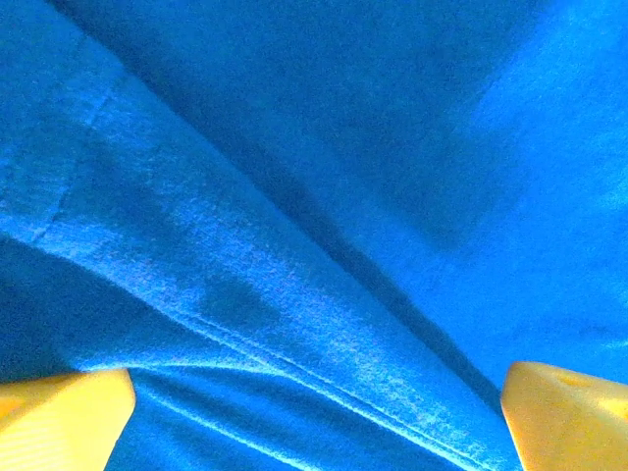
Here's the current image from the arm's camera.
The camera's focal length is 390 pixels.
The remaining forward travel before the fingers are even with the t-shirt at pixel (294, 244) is 12 millimetres.
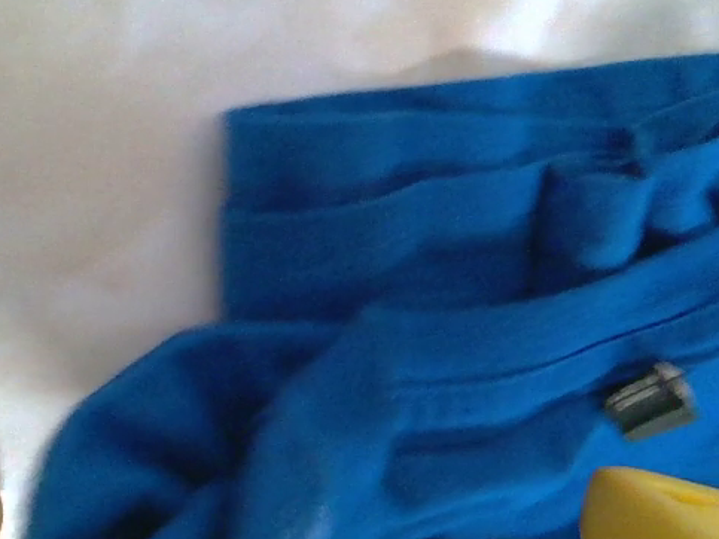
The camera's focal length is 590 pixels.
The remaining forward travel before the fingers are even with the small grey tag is 30 millimetres.
